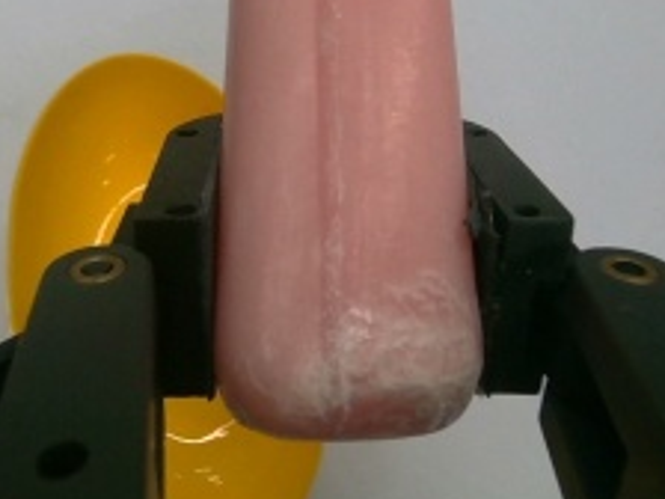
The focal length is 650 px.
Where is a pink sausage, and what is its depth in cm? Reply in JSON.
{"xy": [348, 328], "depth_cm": 7.8}
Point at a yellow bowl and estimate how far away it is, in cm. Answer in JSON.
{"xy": [238, 473], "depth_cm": 15.0}
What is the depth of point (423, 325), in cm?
7.9
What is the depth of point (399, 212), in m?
0.08
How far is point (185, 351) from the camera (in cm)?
8.4
